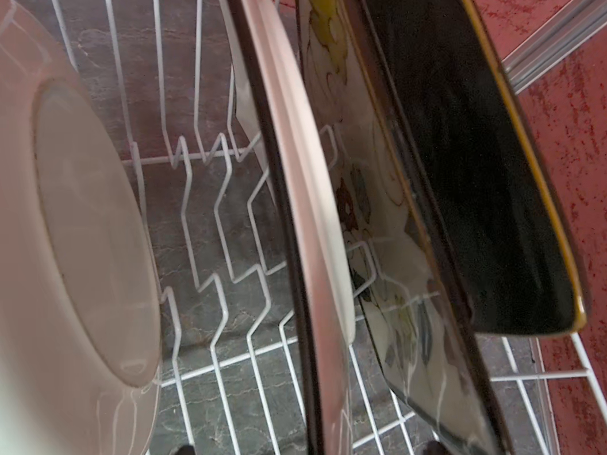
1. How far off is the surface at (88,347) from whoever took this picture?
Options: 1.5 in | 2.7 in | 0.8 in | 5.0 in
5.0 in
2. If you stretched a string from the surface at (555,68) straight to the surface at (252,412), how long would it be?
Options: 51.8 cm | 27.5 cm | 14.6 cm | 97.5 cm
51.8 cm
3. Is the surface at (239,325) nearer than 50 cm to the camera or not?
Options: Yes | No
Yes
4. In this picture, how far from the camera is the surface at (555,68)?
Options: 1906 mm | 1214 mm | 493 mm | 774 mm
493 mm
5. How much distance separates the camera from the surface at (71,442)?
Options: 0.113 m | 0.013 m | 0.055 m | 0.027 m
0.113 m
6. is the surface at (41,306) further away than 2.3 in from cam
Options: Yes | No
Yes
